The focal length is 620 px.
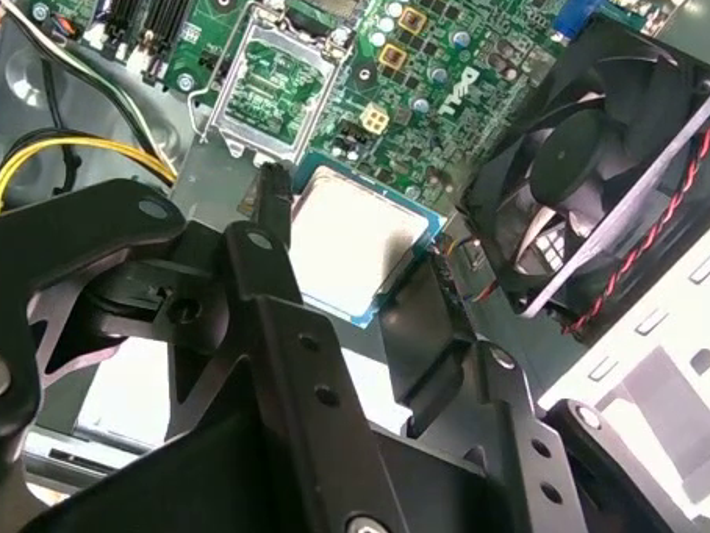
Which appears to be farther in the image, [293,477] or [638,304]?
[638,304]

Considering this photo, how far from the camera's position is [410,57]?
303mm

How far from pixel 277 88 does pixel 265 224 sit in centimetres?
19.7

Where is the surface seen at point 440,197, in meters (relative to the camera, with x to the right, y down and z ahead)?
(0.046, -0.037, 0.345)

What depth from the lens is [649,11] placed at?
0.905 feet

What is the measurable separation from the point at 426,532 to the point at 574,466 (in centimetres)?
4.8

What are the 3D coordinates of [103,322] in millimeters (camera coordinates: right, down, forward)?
(-42, 9, 100)

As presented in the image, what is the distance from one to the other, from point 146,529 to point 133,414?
0.587 ft

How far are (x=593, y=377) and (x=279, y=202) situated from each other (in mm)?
131

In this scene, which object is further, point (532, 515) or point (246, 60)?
point (246, 60)

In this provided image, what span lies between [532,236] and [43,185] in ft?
0.852

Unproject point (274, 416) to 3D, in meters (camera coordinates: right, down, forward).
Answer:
(-0.010, 0.019, 0.076)

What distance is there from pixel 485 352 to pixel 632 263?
0.097m

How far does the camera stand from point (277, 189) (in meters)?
0.140

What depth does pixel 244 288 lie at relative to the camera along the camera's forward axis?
0.319 ft

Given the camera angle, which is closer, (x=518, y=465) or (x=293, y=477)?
(x=293, y=477)

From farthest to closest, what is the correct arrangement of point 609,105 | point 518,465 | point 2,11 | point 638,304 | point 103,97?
1. point 103,97
2. point 2,11
3. point 609,105
4. point 638,304
5. point 518,465

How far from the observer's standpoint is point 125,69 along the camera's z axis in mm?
300

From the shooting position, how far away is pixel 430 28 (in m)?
0.297

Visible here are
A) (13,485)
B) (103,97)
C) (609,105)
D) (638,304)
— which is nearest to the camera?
(13,485)

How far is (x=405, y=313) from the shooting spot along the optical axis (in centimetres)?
14.9

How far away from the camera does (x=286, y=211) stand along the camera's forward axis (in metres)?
0.132

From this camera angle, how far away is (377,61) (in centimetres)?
30.3
